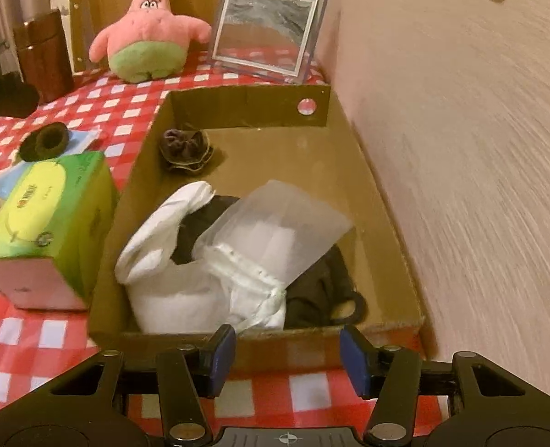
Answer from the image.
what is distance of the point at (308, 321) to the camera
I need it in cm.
About 22.6 cm.
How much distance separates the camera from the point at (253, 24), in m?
The point at (253, 24) sits about 0.533 m away.
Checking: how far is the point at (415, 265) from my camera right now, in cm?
About 28.0 cm from the camera.
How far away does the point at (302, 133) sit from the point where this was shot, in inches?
The point at (302, 133) sits about 17.5 in away.
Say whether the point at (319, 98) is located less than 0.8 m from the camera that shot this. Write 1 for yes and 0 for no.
1
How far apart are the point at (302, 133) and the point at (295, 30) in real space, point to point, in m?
Approximately 0.206 m.
